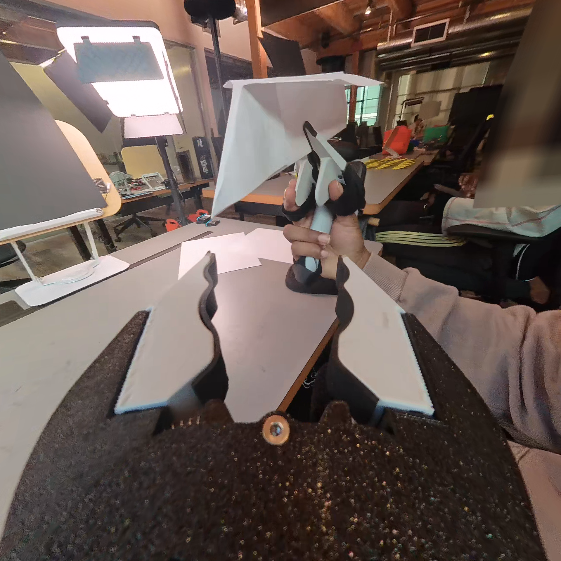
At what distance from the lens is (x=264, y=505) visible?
42mm

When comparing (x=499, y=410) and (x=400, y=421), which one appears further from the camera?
(x=499, y=410)

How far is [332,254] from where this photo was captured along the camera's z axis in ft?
1.05

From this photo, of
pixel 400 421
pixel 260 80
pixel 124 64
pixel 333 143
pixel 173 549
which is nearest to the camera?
pixel 173 549

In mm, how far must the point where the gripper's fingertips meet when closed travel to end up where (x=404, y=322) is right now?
85

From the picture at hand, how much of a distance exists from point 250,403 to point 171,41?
18.363 ft

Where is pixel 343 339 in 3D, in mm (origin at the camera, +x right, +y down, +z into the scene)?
(21, 20, 80)

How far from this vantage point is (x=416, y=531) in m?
0.04

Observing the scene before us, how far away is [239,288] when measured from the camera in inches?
21.57

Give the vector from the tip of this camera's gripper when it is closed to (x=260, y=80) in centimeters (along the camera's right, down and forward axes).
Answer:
(-1.4, -12.7, 1.3)

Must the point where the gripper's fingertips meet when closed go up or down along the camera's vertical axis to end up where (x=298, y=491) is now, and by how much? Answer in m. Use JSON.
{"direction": "down", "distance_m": 0.053}

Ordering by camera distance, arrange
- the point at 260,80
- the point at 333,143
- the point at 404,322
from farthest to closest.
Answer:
the point at 333,143 > the point at 260,80 > the point at 404,322

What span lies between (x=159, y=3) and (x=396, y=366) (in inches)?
225.41

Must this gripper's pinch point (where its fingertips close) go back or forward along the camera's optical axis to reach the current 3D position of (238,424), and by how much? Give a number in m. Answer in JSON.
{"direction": "back", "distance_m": 0.099}

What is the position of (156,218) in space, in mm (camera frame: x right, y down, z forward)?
(-1699, -843, 3224)

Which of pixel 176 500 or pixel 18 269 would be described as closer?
pixel 176 500

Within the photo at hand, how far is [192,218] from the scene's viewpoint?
2342mm

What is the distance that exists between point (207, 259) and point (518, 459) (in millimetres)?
352

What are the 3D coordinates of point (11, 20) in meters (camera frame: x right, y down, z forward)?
(-3.001, -2.897, 2.623)

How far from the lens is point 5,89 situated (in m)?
0.53

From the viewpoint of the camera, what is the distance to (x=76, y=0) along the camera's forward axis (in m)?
2.82

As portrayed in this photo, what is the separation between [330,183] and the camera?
272mm

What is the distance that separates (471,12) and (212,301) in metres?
7.96

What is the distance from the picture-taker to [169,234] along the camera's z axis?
0.91 metres

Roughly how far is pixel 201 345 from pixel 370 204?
28.22 inches

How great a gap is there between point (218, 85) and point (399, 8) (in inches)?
157.80

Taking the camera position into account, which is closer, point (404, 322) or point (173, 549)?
point (173, 549)
